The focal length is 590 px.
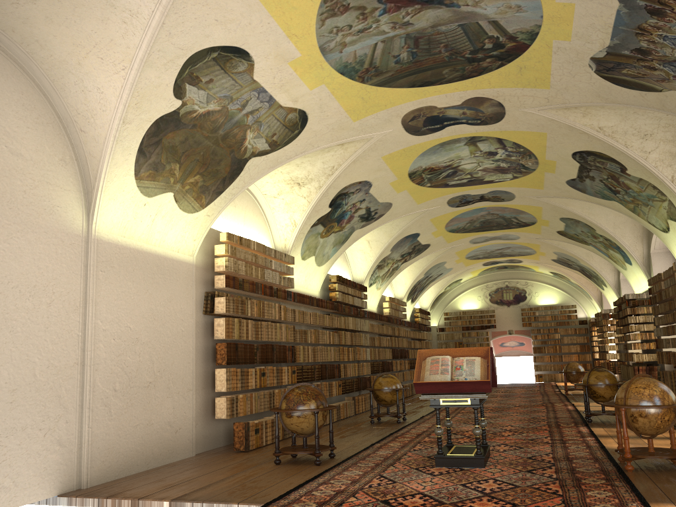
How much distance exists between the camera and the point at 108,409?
9.82 m

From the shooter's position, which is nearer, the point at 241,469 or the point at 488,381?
the point at 488,381

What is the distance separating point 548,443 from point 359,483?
5007 millimetres

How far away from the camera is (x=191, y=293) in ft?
41.2

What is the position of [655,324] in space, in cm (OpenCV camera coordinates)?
(899, 168, 1660)

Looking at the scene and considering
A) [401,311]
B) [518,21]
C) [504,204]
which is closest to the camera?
[518,21]

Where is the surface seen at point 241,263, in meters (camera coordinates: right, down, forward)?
(-2.25, -0.03, 13.64)

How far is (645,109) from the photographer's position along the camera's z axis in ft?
37.3

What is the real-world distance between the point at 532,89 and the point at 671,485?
7.97 metres

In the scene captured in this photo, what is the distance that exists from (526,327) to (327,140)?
2909cm

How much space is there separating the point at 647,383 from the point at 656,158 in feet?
22.3

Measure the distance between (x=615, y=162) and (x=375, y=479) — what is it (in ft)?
34.2

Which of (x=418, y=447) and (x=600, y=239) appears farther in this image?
(x=600, y=239)

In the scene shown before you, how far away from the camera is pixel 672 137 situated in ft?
43.2

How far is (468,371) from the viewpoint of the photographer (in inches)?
380

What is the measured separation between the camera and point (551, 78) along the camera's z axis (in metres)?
11.6

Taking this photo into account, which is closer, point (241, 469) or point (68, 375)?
point (68, 375)

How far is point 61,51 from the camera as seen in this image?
28.4 feet

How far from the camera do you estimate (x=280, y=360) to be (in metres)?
15.2

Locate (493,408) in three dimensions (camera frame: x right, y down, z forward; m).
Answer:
(5.29, 4.89, 19.91)

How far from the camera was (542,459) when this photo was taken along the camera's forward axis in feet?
33.1

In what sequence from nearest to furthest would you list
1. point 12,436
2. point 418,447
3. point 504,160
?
point 12,436 < point 418,447 < point 504,160

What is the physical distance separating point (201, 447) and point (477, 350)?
251 inches
